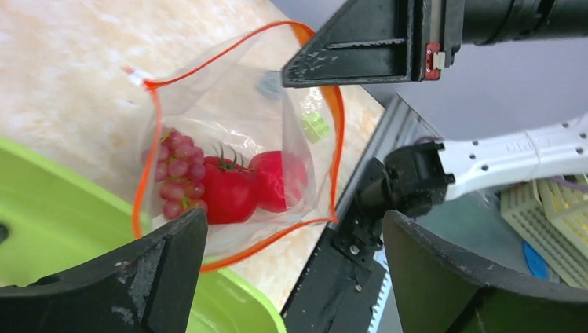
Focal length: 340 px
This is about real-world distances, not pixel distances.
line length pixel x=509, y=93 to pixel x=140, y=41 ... 65.2 centimetres
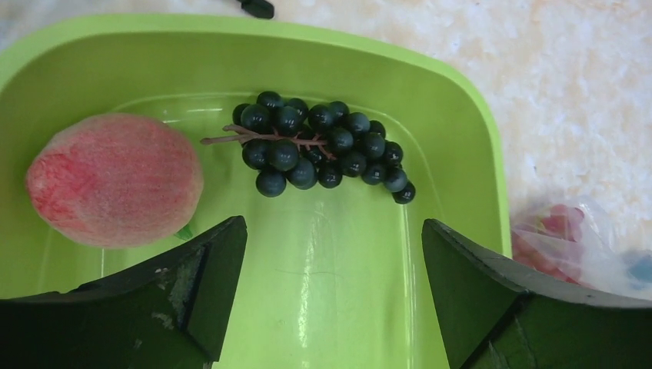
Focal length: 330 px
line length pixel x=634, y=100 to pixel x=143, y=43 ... 56.5 centimetres
